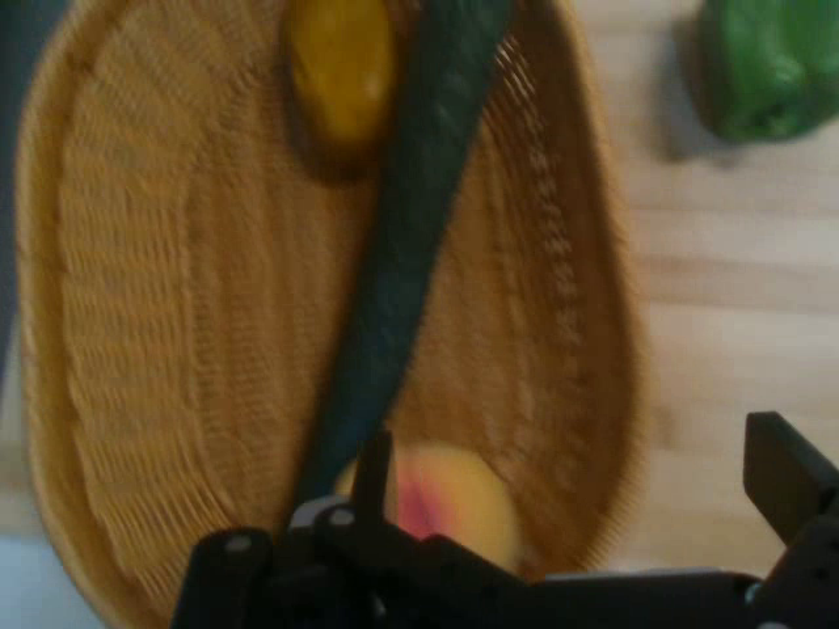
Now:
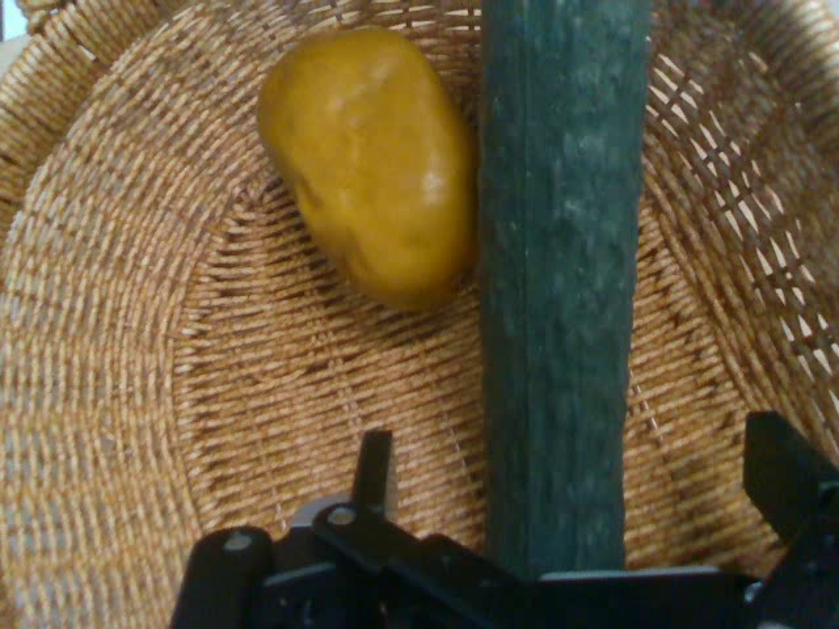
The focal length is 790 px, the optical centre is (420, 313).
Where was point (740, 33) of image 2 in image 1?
[554, 53]
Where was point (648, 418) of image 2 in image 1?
[460, 260]
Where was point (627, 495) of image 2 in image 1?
[436, 299]
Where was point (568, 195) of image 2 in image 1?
[442, 105]
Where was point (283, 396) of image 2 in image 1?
[248, 198]
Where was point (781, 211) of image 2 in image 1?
[553, 156]
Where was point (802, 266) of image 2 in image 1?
[556, 188]
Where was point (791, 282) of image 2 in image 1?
[549, 197]
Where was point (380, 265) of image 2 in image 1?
[333, 125]
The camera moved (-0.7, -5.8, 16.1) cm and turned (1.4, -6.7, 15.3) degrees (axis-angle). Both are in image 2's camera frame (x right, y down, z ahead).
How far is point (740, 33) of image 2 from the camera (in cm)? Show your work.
Match in image 1: (554, 53)
Lens distortion: small
With the camera's turn undone = (554, 53) rotated by (-1.4, 6.7, -15.3) degrees = (576, 30)
Parallax in x = 576 - 740 = -164 px
Pixels from centre = 576 - 420 = 156 px
Depth = (focal length * move right - pixels from centre * move ahead) / parallax = (790 * (-0.7) - 156 * 16.1) / (-164) = (-553 - 2511.6) / (-164) = -3064.6 / (-164) = 18.7 cm
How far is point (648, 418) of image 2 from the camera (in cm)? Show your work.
Match in image 1: (460, 260)
Lens distortion: small
With the camera's turn undone = (460, 260) rotated by (-1.4, 6.7, -15.3) degrees = (539, 258)
Parallax in y = 258 - 418 = -160 px
Pixels from centre = 258 - 313 = -55 px
Depth = (focal length * move down - pixels from centre * move ahead) / parallax = (790 * (-5.8) - (-55) * 16.1) / (-160) = (-4582 - (-885.5)) / (-160) = -3696.5 / (-160) = 23.1 cm
